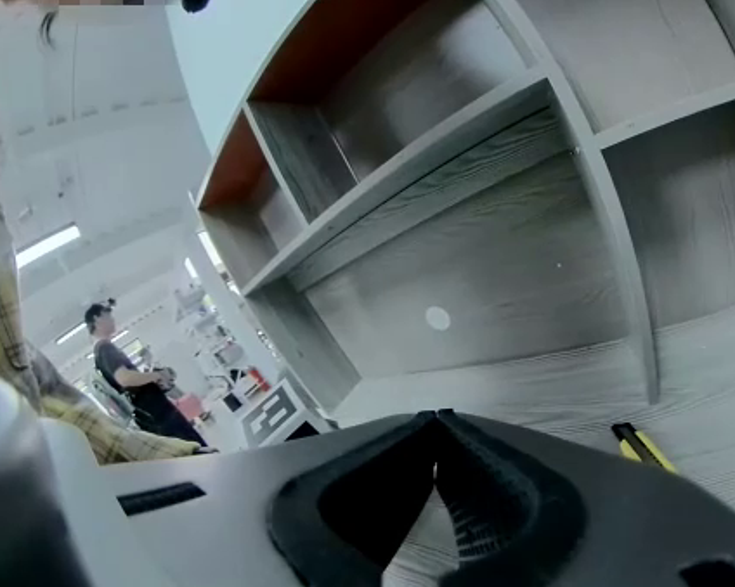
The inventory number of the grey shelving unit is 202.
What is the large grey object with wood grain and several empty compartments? A shelving unit
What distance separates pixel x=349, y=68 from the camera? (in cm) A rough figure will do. 33 cm
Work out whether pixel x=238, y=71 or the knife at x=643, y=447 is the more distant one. pixel x=238, y=71
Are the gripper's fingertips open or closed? Closed, or nearly so
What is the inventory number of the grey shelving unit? 202
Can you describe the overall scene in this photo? A gripper points toward a grey wood-grain shelving unit with mostly empty compartments, and a yellow and black object lies on the surface to the right. On the left, a person in a dark shirt and cap stands in a bright room with ceiling lights. Part of a plaid garment is visible at the left edge.
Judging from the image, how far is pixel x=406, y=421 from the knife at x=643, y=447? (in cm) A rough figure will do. 25 cm
